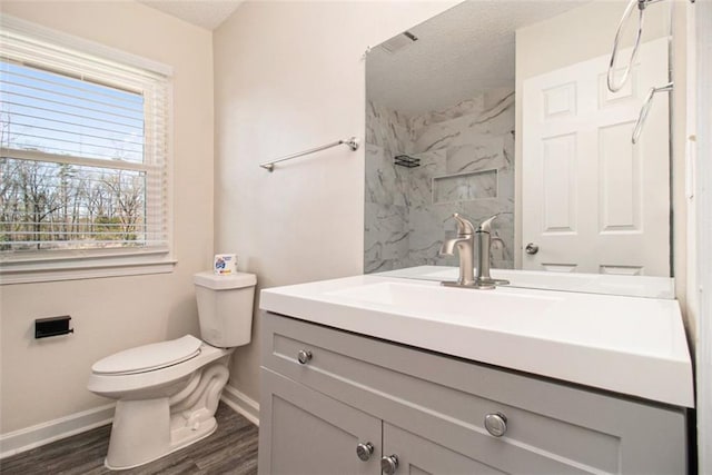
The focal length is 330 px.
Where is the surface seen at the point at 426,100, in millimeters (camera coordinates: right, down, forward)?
(256, -497, 1206)

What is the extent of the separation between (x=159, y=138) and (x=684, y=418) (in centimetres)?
245

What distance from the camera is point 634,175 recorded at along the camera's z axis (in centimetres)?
83

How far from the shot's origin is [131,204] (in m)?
1.96

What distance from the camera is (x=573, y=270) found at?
91 centimetres

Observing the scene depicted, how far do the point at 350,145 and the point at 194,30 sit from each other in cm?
164

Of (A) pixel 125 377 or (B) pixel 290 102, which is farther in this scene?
(B) pixel 290 102

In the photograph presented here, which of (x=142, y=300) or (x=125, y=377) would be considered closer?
(x=125, y=377)

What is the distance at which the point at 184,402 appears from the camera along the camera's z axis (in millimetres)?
1697

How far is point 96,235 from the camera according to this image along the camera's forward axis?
184cm

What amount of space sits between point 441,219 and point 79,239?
1.89 m

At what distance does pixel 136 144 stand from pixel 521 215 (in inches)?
83.2

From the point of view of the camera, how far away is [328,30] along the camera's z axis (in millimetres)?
1475

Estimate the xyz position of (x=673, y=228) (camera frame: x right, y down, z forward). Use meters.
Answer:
(0.74, -0.02, 0.77)

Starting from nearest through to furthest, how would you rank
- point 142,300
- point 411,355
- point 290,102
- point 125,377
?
point 411,355
point 125,377
point 290,102
point 142,300

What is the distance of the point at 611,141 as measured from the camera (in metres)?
0.86

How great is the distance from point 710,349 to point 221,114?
2389 mm

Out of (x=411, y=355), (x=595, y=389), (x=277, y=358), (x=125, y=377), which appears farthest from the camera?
(x=125, y=377)

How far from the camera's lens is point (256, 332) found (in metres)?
1.88

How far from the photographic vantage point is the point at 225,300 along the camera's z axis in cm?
175

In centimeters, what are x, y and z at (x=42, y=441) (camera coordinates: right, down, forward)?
(-155, 101, 165)

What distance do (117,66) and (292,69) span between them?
1079 millimetres

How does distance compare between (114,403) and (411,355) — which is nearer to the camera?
(411,355)
